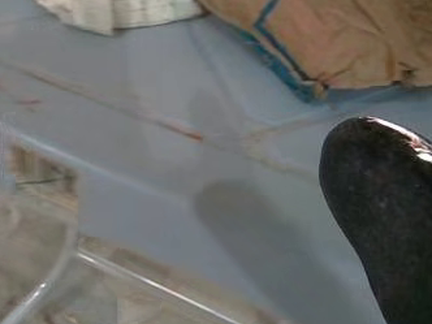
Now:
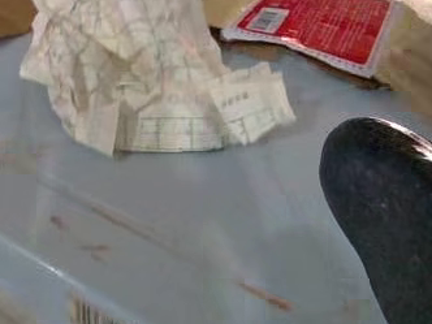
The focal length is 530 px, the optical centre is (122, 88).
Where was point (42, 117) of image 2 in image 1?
out of view
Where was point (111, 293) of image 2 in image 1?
[43, 135]
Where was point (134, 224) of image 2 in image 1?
[65, 84]
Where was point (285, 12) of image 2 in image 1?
out of view
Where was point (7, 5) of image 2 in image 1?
out of view
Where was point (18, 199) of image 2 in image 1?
out of view
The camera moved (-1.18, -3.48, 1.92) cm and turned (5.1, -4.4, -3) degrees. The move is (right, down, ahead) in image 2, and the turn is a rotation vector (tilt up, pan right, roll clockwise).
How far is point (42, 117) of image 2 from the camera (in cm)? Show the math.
In image 1: out of view, so can't triangulate
Estimated depth ~ 25.5 cm
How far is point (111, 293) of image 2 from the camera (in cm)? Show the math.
In image 1: (43, 135)
Lens distortion: small
With the camera's turn undone = (43, 135) rotated by (-5.1, 4.4, 3) degrees = (80, 179)
Shift in y = 179 - 293 = -114 px
Pixels from centre = 179 - 88 = 91 px
Depth = (focal length * move down - pixels from centre * move ahead) / shift = (530 * (-3.48) - 91 * 1.92) / (-114) = (-1844.4 - 174.72) / (-114) = -2019.12 / (-114) = 17.7 cm
